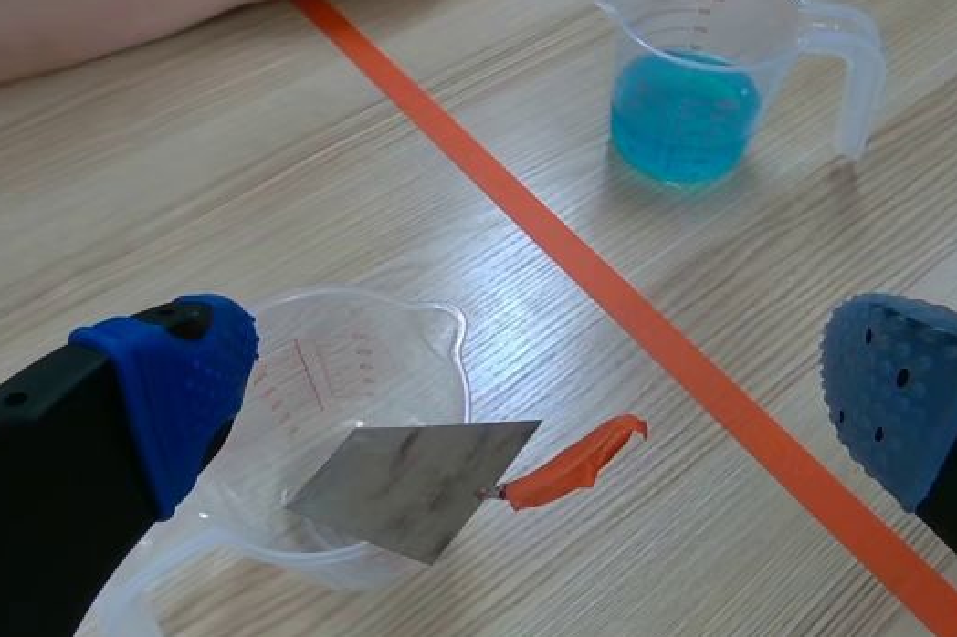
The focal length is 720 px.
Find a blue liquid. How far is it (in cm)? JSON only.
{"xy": [682, 121], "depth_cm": 34.8}
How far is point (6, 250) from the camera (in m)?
0.37
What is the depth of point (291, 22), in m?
0.47
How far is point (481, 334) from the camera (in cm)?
33.7
